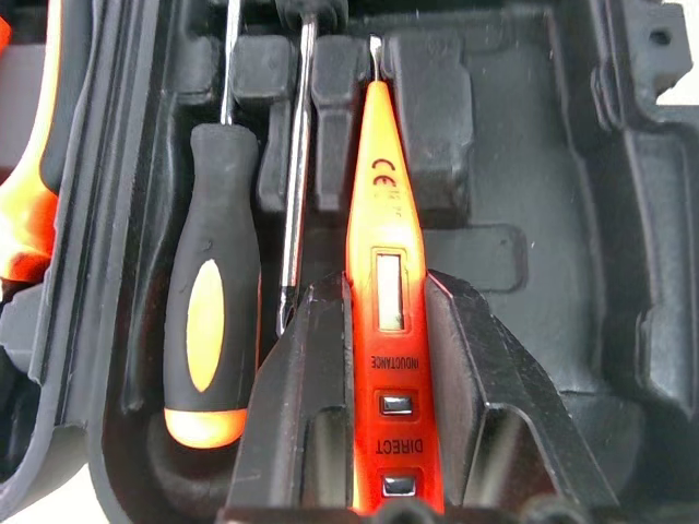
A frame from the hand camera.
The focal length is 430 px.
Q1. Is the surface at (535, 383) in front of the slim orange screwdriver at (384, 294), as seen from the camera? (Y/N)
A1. Y.

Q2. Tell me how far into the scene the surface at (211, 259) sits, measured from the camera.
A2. 10.9 cm.

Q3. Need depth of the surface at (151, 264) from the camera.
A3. 11.3 cm.

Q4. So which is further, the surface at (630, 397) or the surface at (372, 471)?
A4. The surface at (630, 397).

